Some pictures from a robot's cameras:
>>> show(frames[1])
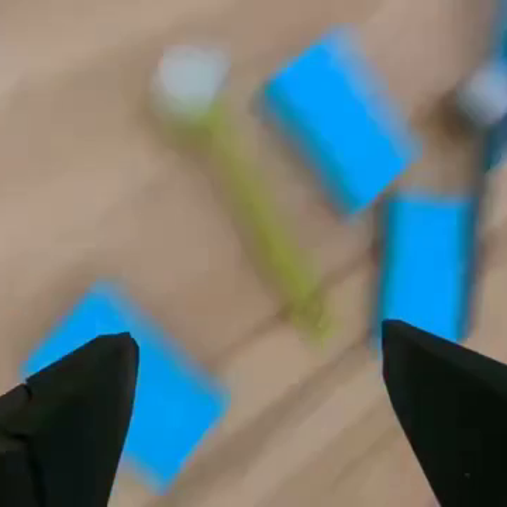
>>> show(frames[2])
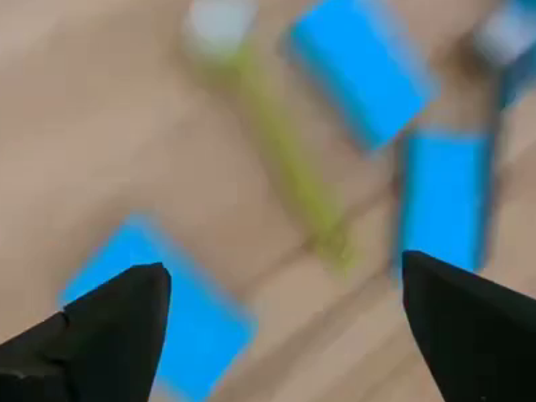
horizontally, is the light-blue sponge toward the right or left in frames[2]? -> right
